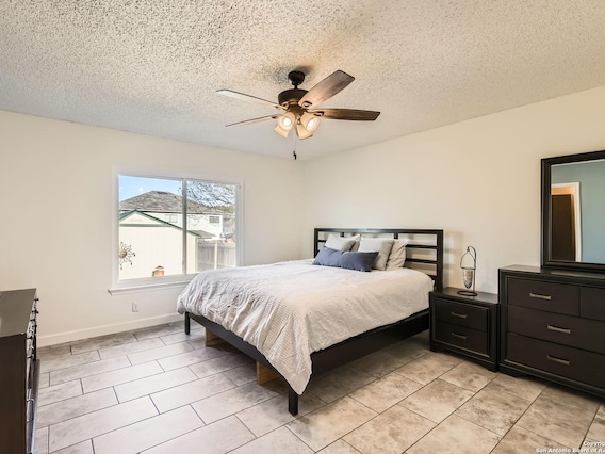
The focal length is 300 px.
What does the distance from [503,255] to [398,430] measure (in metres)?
2.26

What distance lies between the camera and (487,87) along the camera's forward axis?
2.79 meters

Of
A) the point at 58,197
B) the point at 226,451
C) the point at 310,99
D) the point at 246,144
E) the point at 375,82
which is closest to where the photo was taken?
the point at 226,451

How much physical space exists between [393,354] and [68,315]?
12.1 feet

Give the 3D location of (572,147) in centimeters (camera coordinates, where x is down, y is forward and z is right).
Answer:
(-74, 296, 250)

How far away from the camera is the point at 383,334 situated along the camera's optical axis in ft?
9.48

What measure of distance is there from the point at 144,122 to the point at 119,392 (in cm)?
280

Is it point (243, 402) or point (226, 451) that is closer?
point (226, 451)

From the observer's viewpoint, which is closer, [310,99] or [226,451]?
[226,451]

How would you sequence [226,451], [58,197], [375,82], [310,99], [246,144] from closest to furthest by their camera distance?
[226,451], [310,99], [375,82], [58,197], [246,144]

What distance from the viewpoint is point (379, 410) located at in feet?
7.38

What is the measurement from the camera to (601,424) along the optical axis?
215 centimetres

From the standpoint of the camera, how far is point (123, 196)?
3824 mm

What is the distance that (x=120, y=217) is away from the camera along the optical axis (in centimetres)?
382

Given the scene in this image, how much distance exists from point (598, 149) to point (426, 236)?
68.4 inches

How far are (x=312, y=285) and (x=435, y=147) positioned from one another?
2458mm

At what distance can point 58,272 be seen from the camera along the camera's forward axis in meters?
3.34

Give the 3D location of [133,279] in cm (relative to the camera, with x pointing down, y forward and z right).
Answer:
(69, 389, -223)

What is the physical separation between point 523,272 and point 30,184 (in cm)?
501

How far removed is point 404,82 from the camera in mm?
2646

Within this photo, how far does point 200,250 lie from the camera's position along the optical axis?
14.9ft

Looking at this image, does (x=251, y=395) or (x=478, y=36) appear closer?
(x=478, y=36)

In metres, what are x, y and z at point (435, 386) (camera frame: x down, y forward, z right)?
(1.34, 2.63, 1.11)
